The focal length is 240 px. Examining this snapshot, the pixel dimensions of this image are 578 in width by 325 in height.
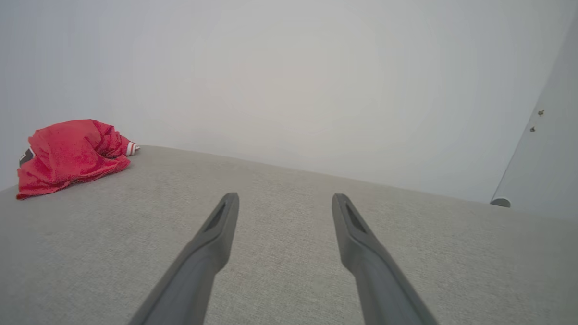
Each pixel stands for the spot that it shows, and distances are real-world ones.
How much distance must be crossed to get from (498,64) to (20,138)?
1.32 metres

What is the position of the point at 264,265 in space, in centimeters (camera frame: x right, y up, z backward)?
(-2.5, -10.8, -24.0)

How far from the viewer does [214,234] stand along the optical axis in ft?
0.26

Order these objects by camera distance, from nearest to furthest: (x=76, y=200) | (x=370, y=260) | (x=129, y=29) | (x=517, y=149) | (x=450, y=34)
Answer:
(x=370, y=260) < (x=76, y=200) < (x=450, y=34) < (x=517, y=149) < (x=129, y=29)

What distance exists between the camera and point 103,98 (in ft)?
2.80

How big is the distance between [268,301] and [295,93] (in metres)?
0.50

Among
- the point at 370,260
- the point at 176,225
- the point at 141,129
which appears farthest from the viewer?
the point at 141,129

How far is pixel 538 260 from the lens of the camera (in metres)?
0.26

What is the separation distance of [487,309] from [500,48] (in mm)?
470

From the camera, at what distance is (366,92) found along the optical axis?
1.811ft

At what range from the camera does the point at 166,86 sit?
73.4cm

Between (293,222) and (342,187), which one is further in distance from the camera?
(342,187)

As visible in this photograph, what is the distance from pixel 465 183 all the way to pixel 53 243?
2.481 ft

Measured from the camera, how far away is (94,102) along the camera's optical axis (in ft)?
2.89

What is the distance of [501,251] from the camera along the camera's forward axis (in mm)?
266

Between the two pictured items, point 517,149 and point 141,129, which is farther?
point 141,129

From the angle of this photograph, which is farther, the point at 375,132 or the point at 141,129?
the point at 141,129

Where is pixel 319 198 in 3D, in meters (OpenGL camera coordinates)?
(0.046, -0.055, -0.357)

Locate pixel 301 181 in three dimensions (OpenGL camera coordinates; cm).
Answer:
(2.1, -3.4, -41.5)

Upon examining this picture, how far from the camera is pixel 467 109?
497mm

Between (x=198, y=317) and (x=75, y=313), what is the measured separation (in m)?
0.24

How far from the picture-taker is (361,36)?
0.51m

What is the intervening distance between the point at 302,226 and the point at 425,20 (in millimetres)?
462
